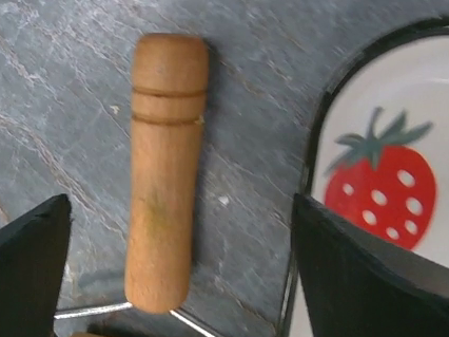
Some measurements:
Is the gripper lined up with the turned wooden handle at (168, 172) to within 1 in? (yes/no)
Yes
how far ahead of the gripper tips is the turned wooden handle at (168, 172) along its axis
It's 2.3 cm.
